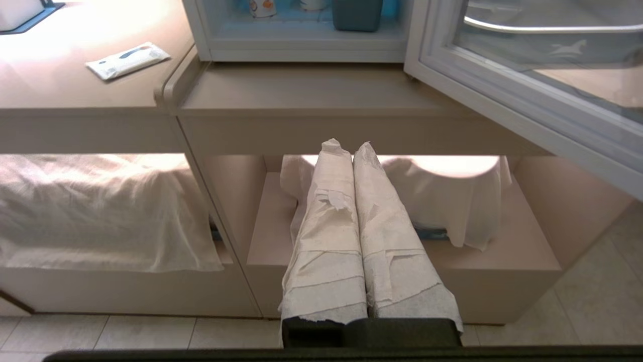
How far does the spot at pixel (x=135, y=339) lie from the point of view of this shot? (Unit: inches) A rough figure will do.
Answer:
45 in
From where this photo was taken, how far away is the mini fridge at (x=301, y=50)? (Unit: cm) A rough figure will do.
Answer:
54 cm
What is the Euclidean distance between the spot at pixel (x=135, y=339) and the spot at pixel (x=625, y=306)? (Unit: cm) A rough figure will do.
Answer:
174 cm
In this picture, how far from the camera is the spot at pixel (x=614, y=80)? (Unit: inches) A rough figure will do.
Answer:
13 in
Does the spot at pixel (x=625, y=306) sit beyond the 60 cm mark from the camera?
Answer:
Yes
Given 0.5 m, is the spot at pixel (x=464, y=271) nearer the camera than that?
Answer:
No
